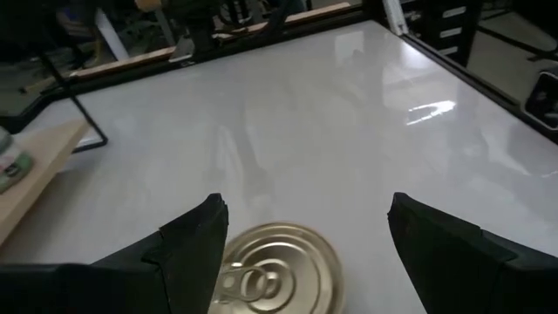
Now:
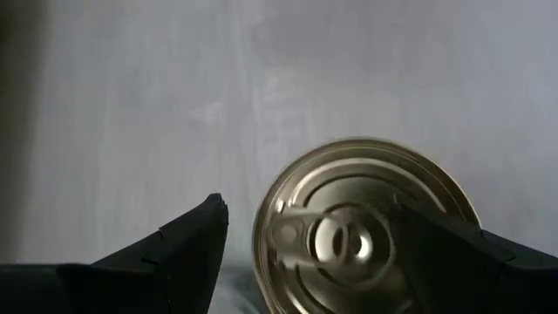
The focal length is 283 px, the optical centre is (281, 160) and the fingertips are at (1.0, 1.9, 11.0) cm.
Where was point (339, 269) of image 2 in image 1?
[259, 300]
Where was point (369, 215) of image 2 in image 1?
[280, 268]
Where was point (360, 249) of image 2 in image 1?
[273, 288]
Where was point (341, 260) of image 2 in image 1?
[260, 295]
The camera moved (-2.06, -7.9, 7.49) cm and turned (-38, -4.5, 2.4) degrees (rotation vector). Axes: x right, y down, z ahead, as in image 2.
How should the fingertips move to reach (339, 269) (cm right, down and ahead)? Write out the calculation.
Same point in image 1: (259, 300)
Lens distortion: small
Corrected for the turn = (259, 300) rotated by (38, 4.5, -2.4) degrees = (285, 102)
Disparity in y = 102 - 269 = -167 px
Pixels from centre = 102 - 160 = -58 px
Depth = (focal length * move down - pixels from centre * move ahead) / disparity = (283 * (-7.9) - (-58) * 7.49) / (-167) = (-2235.7 - (-434.42)) / (-167) = -1801.28 / (-167) = 10.8 cm
Right of the camera = (x - centre x) * depth / focal length = (339 - 281) * 10.8 / 283 = 2.2 cm
Down from the camera = (y - centre y) * depth / focal length = (269 - 160) * 10.8 / 283 = 4.2 cm
From the fingertips = (right, down, depth) - fingertips = (2.2, 4.2, 10.8) - (1.0, 1.9, 11.0) = (1.2, 2.3, -0.2) cm
Would closing now pinch that exact spot? no
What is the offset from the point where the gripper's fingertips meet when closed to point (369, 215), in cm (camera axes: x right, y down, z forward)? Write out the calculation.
Same point in image 1: (280, 268)
Lens distortion: small
Corrected for the turn = (280, 268) rotated by (38, 4.5, -2.4) degrees = (303, 72)
Disparity in y = 72 - 215 = -143 px
Pixels from centre = 72 - 160 = -88 px
Depth = (focal length * move down - pixels from centre * move ahead) / disparity = (283 * (-7.9) - (-88) * 7.49) / (-143) = (-2235.7 - (-659.12)) / (-143) = -1576.58 / (-143) = 11.0 cm
Right of the camera = (x - centre x) * depth / focal length = (369 - 281) * 11.0 / 283 = 3.4 cm
Down from the camera = (y - centre y) * depth / focal length = (215 - 160) * 11.0 / 283 = 2.1 cm
From the fingertips = (right, down, depth) - fingertips = (3.4, 2.1, 11.0) - (1.0, 1.9, 11.0) = (2.4, 0.2, 0.0) cm
Would closing now pinch that exact spot? maybe
